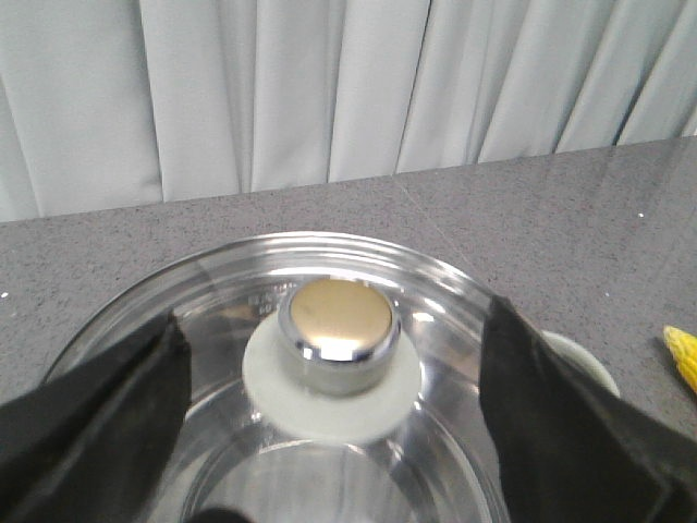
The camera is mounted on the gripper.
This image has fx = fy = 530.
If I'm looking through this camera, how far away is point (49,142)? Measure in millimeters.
The depth is 481 mm.

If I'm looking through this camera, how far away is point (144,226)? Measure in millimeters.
The depth is 532 mm.

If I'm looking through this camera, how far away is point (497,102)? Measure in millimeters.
The depth is 683 mm.

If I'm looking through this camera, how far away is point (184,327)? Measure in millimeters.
The depth is 282 mm.

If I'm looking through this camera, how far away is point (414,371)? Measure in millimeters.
The depth is 208 mm.

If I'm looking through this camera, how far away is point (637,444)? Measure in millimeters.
The depth is 70 mm.

